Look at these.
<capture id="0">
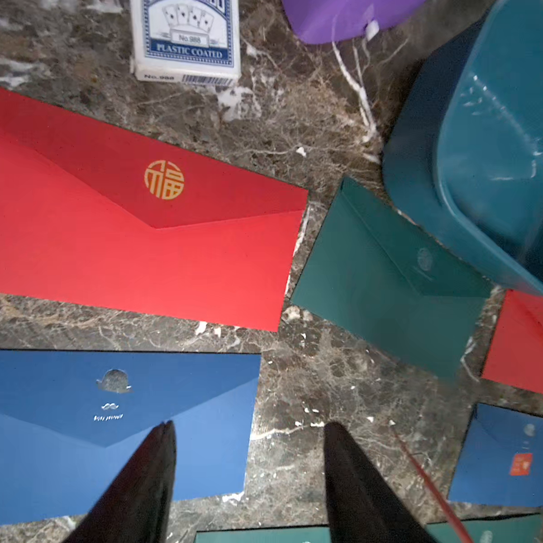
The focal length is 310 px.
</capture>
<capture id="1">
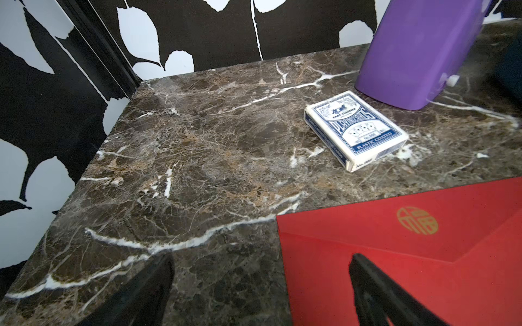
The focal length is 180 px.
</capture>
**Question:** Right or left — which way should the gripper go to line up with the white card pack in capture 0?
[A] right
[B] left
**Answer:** [B]

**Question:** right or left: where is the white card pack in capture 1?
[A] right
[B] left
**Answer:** [A]

